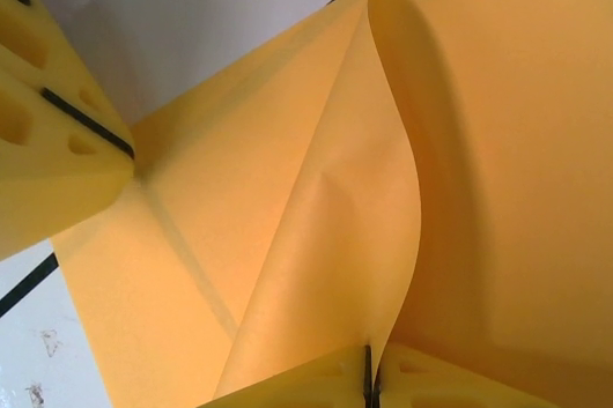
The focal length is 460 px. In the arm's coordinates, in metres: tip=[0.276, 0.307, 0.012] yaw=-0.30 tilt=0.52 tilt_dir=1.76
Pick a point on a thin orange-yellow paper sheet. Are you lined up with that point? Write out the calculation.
Thin orange-yellow paper sheet: at (470, 168)
Spot straight below the gripper: (375, 365)
Offset right in the image ≈ 0.019 m
Offset up in the image ≈ 0.040 m
Image right, in the arm's axes = (cos(yaw), sin(yaw)) = (cos(-0.30), sin(-0.30)) = (0.955, -0.296)
Image up, in the arm's axes = (-sin(yaw), cos(yaw)) = (0.296, 0.955)
Move = offset right * image right + offset up * image up = 0.019 * (0.955, -0.296) + 0.040 * (0.296, 0.955) = (0.030, 0.033) m
Goal = tip + move = (0.276, 0.307) + (0.030, 0.033) = (0.306, 0.340) m
Distance to move = sqrt(0.030^2 + 0.033^2) = 0.045 m
Lined up (within 0.02 m)? 0.045 >= 0.02, so no
